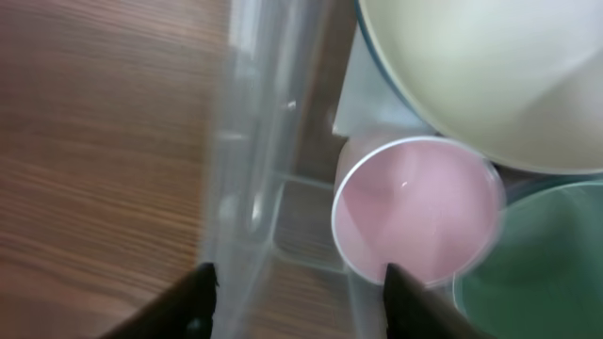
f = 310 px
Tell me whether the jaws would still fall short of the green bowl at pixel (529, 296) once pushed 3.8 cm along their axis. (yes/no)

yes

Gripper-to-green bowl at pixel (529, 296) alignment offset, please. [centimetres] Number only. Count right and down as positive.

(17.2, 11.4)

